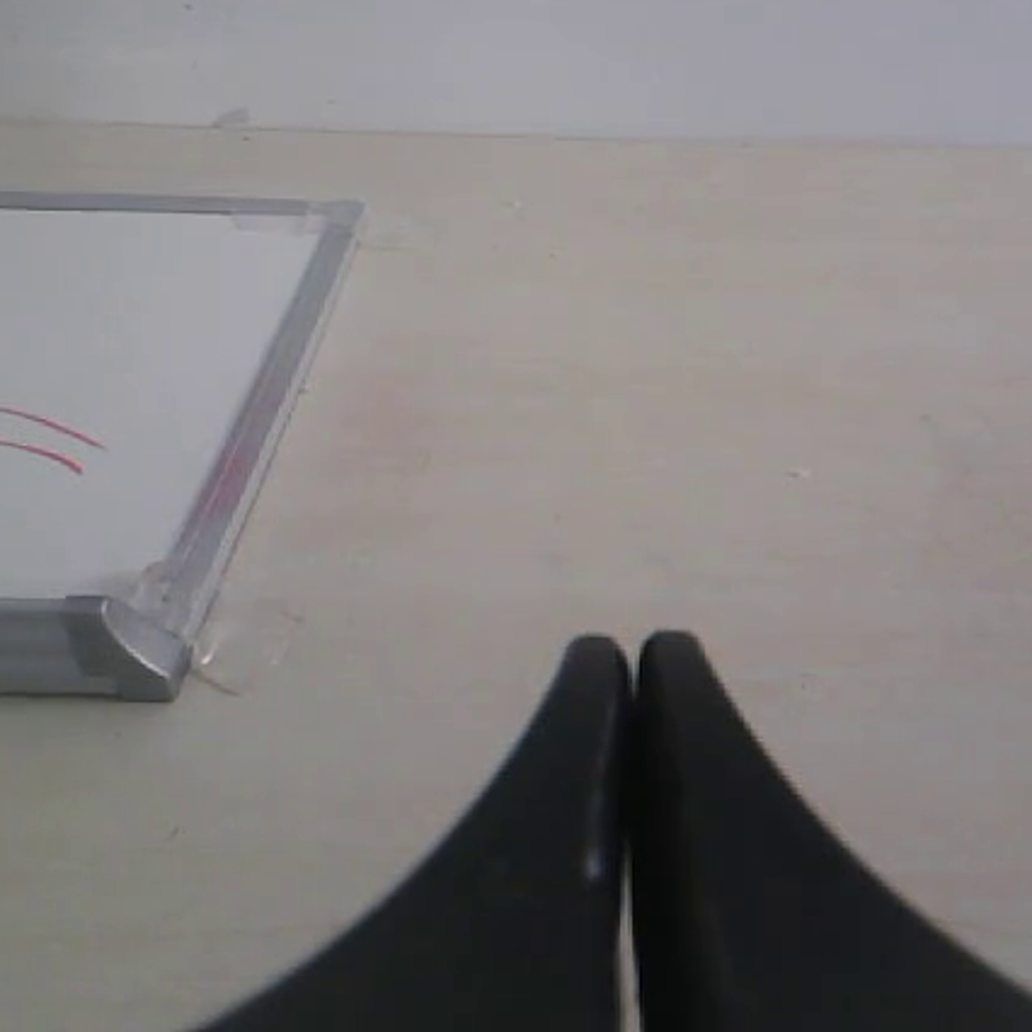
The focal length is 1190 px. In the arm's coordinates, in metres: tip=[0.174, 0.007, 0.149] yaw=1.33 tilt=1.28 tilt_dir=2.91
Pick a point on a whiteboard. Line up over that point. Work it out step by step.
Whiteboard: pixel (115, 648)
Going straight down, the gripper lands: below the image
Error right in the image: about -0.138 m
Error up in the image: about 0.137 m
Image right, in the arm's axes = (cos(yaw), sin(yaw)) = (cos(1.33), sin(1.33)) = (0.238, 0.971)
Image up, in the arm's axes = (-sin(yaw), cos(yaw)) = (-0.971, 0.238)
Move = error right * image right + error up * image up = -0.138 * (0.238, 0.971) + 0.137 * (-0.971, 0.238) = (-0.166, -0.101) m
Goal = tip + move = (0.174, 0.007) + (-0.166, -0.101) = (0.008, -0.094) m
Distance to move = sqrt((-0.166)^2 + (-0.101)^2) = 0.194 m
Lined up before the move (within 0.02 m)? 0.194 >= 0.02, so no
